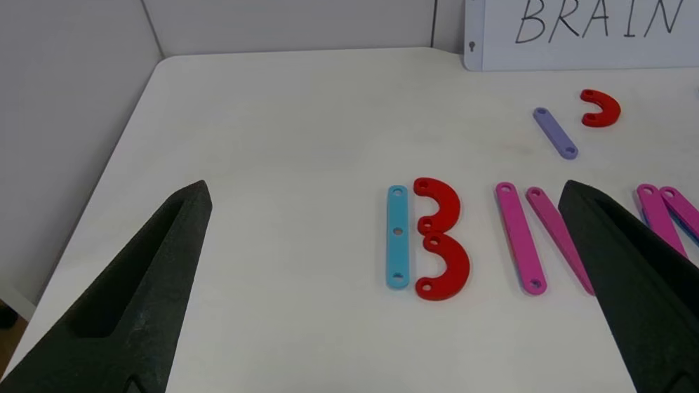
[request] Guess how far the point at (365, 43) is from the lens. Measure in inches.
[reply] 25.1
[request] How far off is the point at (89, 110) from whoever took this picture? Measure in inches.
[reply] 20.5
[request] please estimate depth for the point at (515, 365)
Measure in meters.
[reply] 0.342
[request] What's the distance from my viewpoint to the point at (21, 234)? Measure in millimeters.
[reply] 427
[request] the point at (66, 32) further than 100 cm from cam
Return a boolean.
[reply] false
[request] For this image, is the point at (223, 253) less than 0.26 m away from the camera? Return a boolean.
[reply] false
